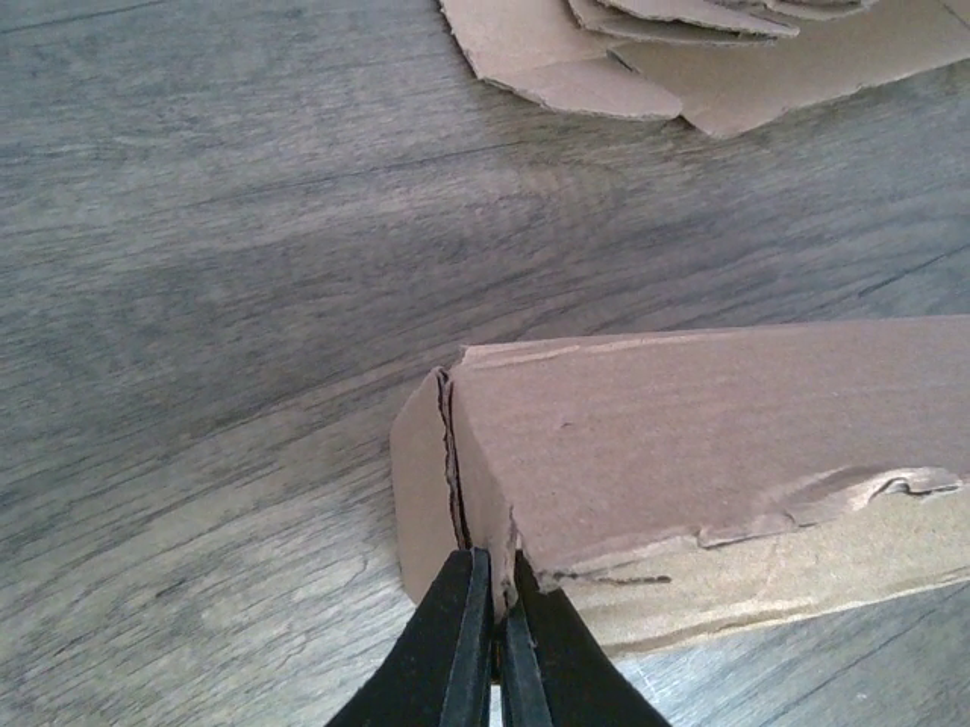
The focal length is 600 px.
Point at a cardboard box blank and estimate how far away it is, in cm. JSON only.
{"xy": [708, 483], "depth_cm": 8.9}
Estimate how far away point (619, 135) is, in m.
0.228
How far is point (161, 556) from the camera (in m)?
0.164
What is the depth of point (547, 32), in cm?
22.3
